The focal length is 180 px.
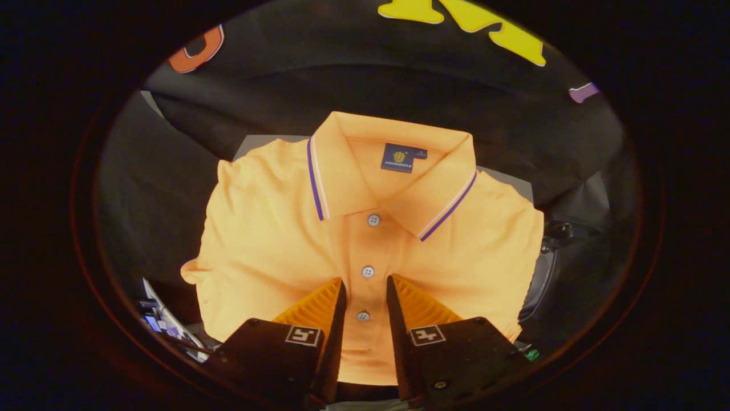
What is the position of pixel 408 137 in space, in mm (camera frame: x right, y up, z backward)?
(35, 74, -155)

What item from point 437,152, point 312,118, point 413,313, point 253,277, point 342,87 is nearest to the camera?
point 413,313

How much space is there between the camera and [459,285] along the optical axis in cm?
12.8

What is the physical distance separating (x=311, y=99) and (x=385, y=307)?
0.544 metres

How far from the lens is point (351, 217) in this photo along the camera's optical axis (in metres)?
0.144

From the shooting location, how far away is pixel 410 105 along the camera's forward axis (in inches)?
16.49

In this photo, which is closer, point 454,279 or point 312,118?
point 454,279

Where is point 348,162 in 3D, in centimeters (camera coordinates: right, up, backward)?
(-1.8, 4.3, -14.9)

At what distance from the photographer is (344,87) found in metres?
0.364

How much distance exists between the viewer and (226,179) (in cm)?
15.4

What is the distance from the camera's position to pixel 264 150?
163 millimetres

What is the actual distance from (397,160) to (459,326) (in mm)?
146

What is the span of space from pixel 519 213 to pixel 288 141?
264 millimetres

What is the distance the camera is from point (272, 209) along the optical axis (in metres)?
0.145

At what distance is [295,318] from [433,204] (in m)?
0.131

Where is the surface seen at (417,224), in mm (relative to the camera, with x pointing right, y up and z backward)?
(36, -14, -137)

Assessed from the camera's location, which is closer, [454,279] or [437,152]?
[454,279]

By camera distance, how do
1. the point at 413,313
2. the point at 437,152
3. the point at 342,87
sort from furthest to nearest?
the point at 342,87
the point at 437,152
the point at 413,313

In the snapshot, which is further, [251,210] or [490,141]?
[490,141]

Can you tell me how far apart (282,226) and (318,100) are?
0.453m

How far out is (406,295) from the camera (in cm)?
10.5

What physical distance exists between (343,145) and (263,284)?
0.515 feet

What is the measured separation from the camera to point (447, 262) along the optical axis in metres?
0.133
